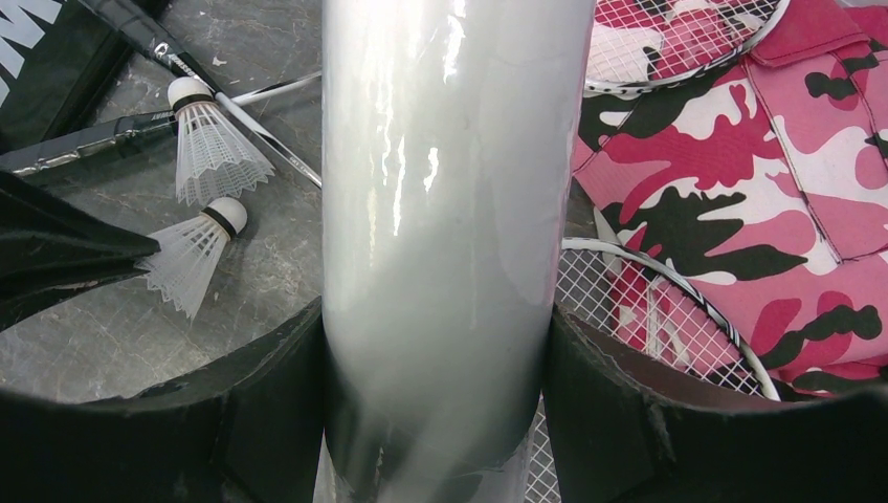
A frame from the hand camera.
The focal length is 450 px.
Input: If I tell someone to run a cable straight from the camera to one object, which needs more cable, the long white tube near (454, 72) or the white shuttlecock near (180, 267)? Format: JSON
Output: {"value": "the white shuttlecock"}
Input: Counting pixel columns from the left edge, does the white shuttlecock sit in a lower-numbered column than the long white tube? Format: JSON
Output: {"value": "yes"}
Input: Working left-to-right across the frame, which of the white shuttlecock and the long white tube gets handled last, the long white tube or the white shuttlecock? Format: JSON
Output: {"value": "the long white tube"}
Input: Picture a shutter sliding down over the image from the top. Which gets covered first: the long white tube or the white shuttlecock? Format: JSON
Output: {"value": "the long white tube"}
Input: A rope from the camera is just long enough to reach the long white tube. Would it reach the white shuttlecock too? Format: JSON
Output: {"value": "no"}
